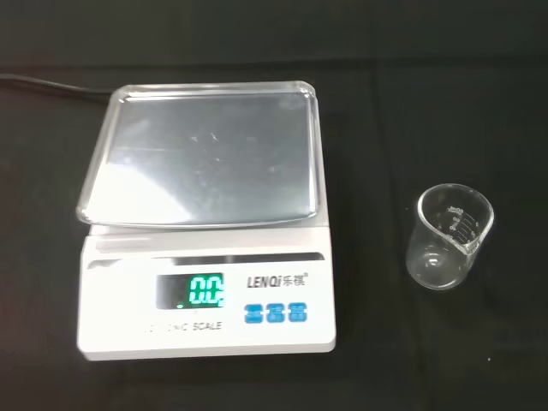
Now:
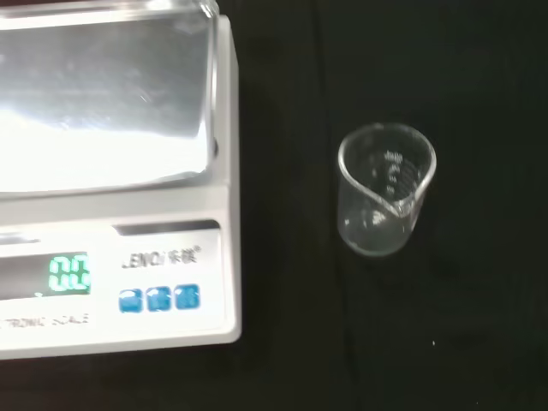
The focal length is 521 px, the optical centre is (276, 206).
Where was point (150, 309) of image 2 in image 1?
[268, 321]
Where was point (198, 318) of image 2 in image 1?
[305, 329]
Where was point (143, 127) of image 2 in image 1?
[262, 180]
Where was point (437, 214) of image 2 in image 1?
[487, 258]
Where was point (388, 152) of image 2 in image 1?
[451, 207]
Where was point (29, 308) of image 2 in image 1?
[174, 316]
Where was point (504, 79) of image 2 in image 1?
[536, 152]
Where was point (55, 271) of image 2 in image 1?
[194, 288]
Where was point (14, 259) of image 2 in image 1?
[164, 277]
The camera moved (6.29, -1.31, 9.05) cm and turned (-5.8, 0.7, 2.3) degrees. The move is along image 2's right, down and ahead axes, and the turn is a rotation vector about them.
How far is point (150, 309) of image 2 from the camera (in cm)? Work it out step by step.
Match in image 1: (268, 321)
Lens distortion: small
With the camera's turn undone = (268, 321) rotated by (5.8, -0.7, -2.3) degrees = (265, 267)
Disparity in x = 265 - 150 = 115 px
Pixels from centre = 265 - 276 = -11 px
Depth = (focal length · move right - pixels from centre · move ahead) / disparity = (521 · 6.29 - (-11) · 9.05) / 115 = (3277.09 - (-99.55)) / 115 = 3376.64 / 115 = 29.4 cm
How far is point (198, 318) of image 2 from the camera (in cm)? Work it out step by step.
Match in image 1: (305, 329)
Lens distortion: small
With the camera's turn undone = (305, 329) rotated by (5.8, -0.7, -2.3) degrees = (302, 273)
Disparity in x = 302 - 198 = 104 px
Pixels from centre = 302 - 276 = 26 px
Depth = (focal length · move right - pixels from centre · move ahead) / disparity = (521 · 6.29 - 26 · 9.05) / 104 = (3277.09 - 235.3) / 104 = 3041.79 / 104 = 29.2 cm
